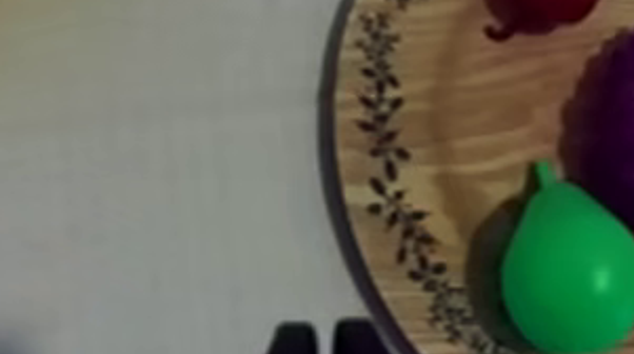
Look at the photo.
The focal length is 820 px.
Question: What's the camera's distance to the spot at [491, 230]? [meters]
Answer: ~0.391m

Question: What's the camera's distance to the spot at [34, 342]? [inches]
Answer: ~12.8in

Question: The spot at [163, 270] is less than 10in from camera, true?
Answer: No

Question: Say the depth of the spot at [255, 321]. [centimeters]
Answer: ~35.3cm

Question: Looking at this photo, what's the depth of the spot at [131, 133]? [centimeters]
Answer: ~35.9cm

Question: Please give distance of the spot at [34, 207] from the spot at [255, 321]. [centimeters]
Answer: ~10.9cm

